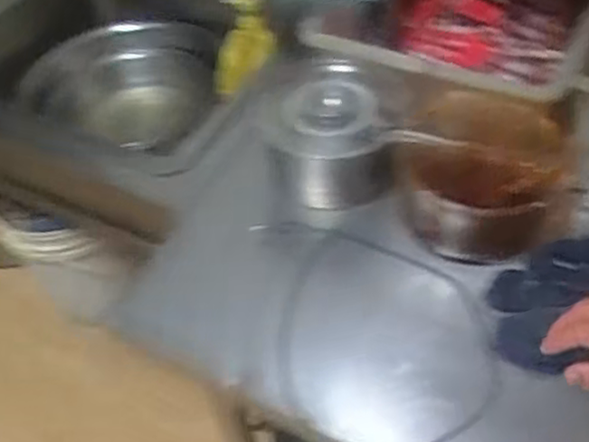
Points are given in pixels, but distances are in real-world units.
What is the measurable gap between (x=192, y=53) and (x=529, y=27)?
2.549 ft

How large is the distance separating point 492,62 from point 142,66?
810mm

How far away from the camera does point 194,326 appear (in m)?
0.761

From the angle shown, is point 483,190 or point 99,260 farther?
point 99,260

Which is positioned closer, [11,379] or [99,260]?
[99,260]

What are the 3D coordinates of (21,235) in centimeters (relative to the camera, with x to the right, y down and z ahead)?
(-59.7, 3.1, 151.4)

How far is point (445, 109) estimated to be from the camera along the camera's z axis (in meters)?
0.787

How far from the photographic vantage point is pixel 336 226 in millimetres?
816

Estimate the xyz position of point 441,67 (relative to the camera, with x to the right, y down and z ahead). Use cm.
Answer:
(18.4, -19.3, 87.1)

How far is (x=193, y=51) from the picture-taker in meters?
1.485

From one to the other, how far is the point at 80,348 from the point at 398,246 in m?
1.229

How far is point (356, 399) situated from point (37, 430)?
123.8 centimetres

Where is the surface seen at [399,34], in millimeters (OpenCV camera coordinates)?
(146, -258, 961)

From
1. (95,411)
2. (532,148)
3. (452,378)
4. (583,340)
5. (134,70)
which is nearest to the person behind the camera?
(583,340)

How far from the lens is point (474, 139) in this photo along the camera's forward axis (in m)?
0.745

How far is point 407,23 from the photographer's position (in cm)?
93.2

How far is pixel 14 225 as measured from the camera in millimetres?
1508

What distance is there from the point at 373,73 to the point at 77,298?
1.419 meters

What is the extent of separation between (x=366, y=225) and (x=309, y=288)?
0.362 ft

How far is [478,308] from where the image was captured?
0.724 m

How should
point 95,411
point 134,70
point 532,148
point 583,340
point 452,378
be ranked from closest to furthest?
point 583,340 → point 452,378 → point 532,148 → point 134,70 → point 95,411

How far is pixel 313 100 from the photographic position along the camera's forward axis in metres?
0.833

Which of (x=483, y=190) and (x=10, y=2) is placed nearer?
(x=483, y=190)
